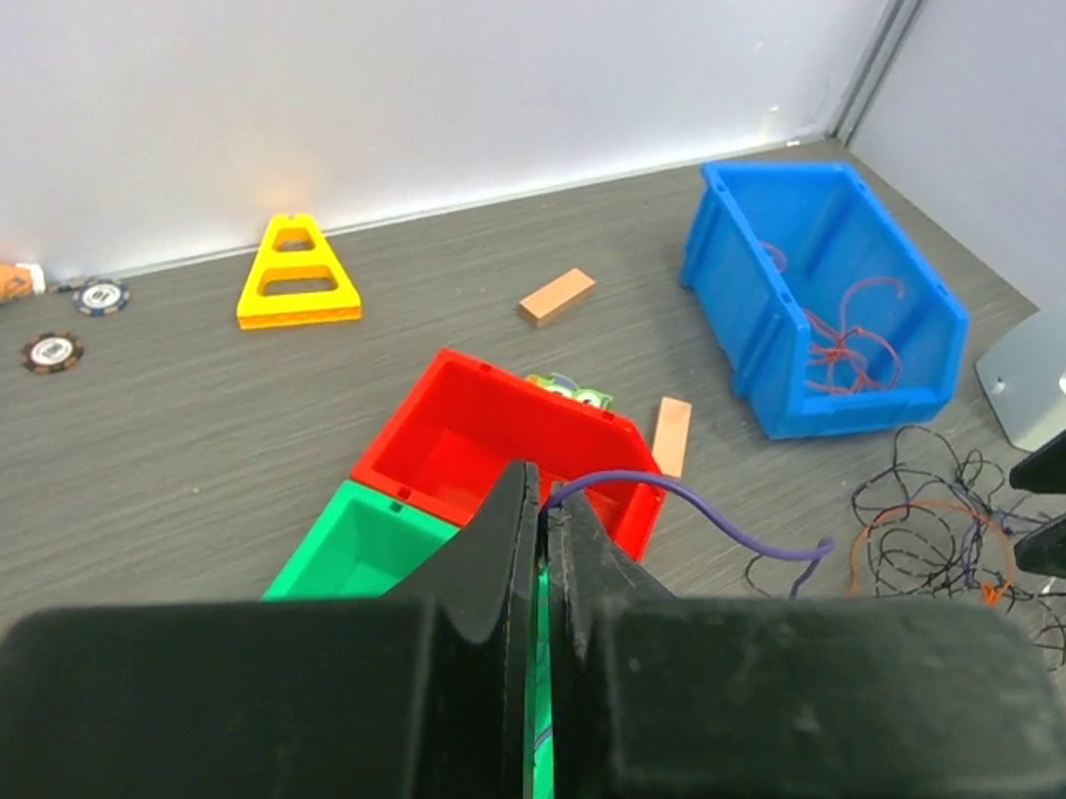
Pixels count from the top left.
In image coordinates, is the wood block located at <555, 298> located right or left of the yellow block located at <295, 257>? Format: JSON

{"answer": "right"}

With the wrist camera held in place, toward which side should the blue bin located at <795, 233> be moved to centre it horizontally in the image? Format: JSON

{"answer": "left"}

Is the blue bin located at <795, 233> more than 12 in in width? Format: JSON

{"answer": false}

